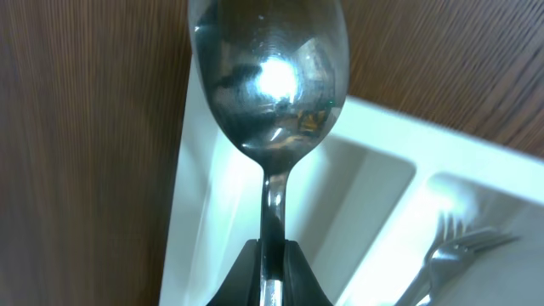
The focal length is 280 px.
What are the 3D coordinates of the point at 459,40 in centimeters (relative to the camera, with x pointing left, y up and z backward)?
(-10.2, 6.0, -14.6)

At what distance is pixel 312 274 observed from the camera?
6.8 cm

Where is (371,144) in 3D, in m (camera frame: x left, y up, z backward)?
(-0.047, 0.004, -0.126)

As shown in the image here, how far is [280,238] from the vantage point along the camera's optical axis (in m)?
0.092

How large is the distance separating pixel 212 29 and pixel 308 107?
3.5cm

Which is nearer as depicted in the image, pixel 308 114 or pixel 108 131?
pixel 308 114

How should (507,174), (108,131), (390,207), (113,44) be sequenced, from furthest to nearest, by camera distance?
(108,131), (113,44), (390,207), (507,174)

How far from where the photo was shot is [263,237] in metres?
0.092

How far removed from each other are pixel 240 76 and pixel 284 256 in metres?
0.052

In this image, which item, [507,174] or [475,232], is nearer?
[507,174]

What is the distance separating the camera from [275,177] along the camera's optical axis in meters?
0.088

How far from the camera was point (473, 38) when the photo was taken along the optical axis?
0.145m

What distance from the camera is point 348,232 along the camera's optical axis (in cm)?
18.6

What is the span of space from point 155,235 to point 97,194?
6.3 cm

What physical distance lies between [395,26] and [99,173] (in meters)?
0.246

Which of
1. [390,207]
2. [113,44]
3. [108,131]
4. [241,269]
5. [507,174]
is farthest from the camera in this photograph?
[108,131]

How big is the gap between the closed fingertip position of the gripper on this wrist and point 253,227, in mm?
133

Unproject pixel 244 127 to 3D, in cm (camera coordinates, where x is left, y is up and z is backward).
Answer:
(0.7, 0.7, -8.1)

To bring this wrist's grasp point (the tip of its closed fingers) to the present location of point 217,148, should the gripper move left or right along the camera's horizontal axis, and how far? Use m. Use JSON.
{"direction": "left", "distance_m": 0.028}

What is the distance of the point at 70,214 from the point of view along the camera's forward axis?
0.858 ft

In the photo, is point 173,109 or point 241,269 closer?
point 241,269

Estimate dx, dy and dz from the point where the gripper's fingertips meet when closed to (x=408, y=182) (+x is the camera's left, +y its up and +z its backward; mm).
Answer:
(-69, 20, -41)

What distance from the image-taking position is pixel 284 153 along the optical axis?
8.5 cm

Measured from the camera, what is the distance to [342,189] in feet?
0.636

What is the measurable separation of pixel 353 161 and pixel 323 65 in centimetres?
11.6

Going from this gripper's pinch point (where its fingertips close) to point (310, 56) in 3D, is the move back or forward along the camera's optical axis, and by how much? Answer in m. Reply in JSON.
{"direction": "back", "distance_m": 0.018}

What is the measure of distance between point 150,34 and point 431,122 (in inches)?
7.28
